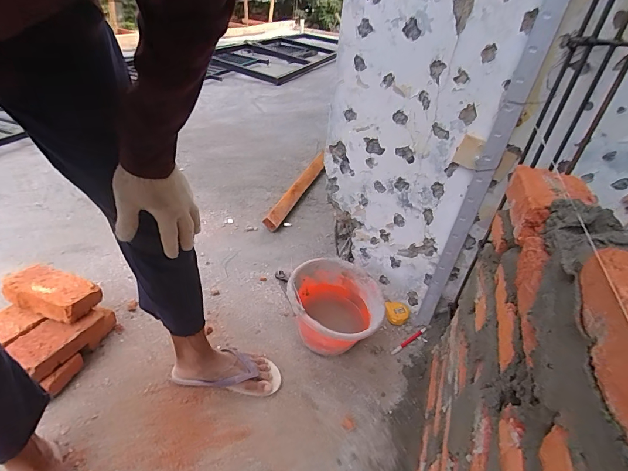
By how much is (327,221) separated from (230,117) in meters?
1.400

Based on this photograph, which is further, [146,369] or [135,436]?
[146,369]

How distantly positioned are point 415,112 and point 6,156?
177.3 cm

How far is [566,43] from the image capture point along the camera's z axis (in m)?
0.608

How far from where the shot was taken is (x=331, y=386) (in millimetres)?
840

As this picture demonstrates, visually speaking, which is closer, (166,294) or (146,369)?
(166,294)

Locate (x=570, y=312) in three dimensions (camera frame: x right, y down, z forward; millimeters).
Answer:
(201, 60, 274)

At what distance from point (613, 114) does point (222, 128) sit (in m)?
2.055

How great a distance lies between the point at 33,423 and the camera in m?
0.563

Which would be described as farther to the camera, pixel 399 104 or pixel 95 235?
pixel 95 235

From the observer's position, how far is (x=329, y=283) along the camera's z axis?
3.253ft

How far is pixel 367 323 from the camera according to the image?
37.01 inches

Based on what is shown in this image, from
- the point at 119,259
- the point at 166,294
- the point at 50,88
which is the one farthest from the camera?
the point at 119,259

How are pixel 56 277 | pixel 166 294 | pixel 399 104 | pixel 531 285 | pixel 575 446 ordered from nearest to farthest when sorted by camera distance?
pixel 575 446 → pixel 531 285 → pixel 166 294 → pixel 399 104 → pixel 56 277

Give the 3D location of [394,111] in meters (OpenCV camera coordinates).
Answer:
(0.181, -0.279, 0.784)

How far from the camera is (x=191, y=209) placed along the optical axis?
1.828 ft

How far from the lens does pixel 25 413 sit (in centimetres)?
54.8

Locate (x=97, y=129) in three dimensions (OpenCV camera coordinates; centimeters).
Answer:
(-30.6, -14.9, 49.4)

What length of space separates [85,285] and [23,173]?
1027mm

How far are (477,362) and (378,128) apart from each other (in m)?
0.548

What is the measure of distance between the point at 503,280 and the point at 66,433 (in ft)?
2.836

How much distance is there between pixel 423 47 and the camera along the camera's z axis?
0.697m

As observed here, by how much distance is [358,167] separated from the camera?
88.6 centimetres
